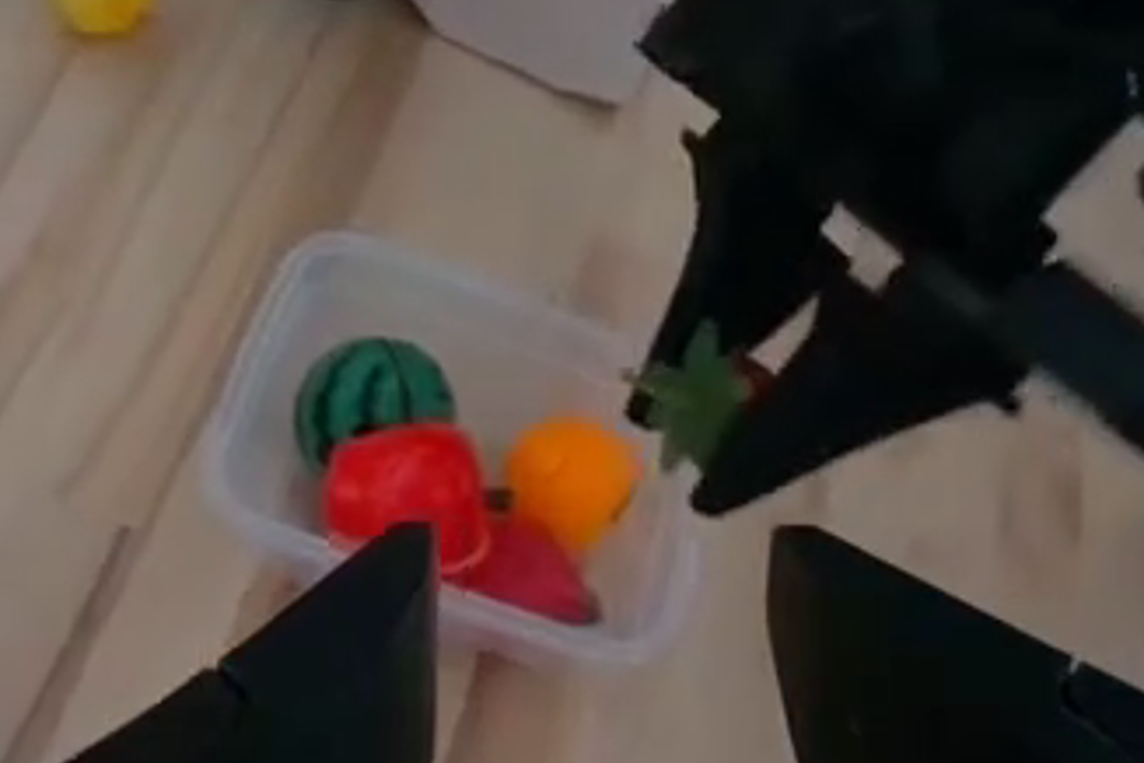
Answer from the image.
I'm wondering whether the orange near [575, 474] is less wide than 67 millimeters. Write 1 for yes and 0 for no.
1
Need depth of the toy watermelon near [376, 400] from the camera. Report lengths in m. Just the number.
0.417
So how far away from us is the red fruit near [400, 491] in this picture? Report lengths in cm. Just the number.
38.0
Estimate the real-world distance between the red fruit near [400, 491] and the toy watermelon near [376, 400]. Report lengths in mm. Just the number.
49
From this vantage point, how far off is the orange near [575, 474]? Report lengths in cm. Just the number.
44.0
